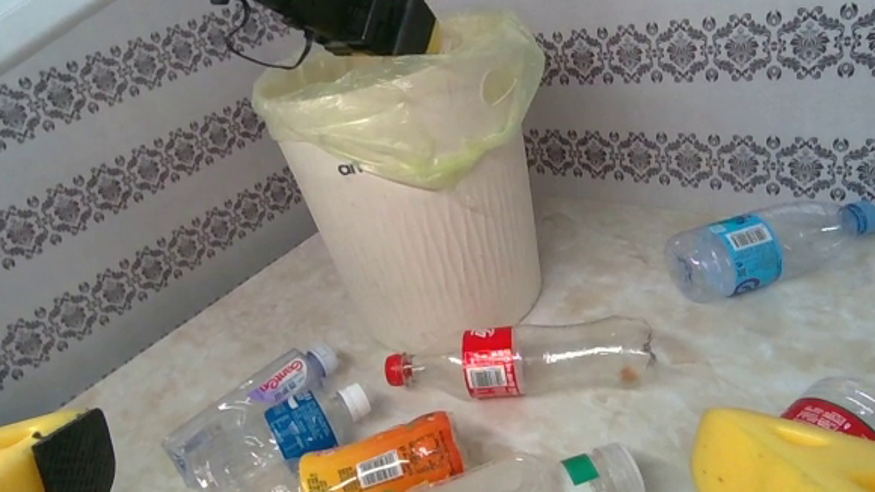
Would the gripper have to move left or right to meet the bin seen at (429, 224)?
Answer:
right
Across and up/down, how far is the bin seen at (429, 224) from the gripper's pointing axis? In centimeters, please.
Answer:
2.9 cm right, 16.7 cm down
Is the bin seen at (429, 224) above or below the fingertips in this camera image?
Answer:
above
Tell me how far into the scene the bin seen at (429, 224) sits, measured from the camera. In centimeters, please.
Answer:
53.4 cm
